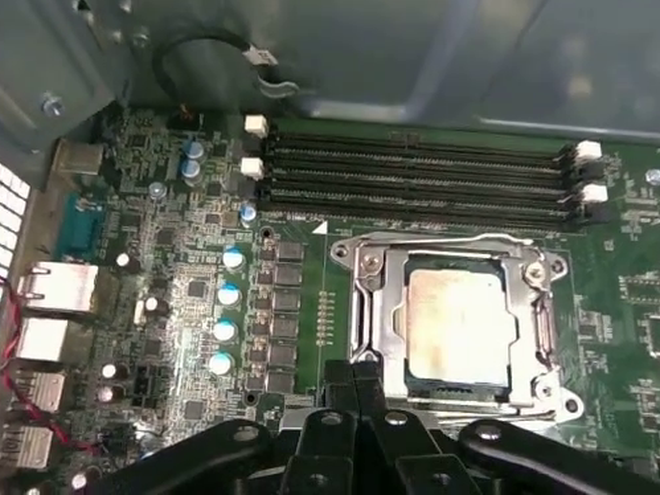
width check, the cpu vs 2 cm: is it wider Answer: Yes.
How far does the closed cover near (542, 323) sit from the cpu near (455, 320)? Answer: The real-world distance between the cpu and the closed cover is approximately 3.7 cm.
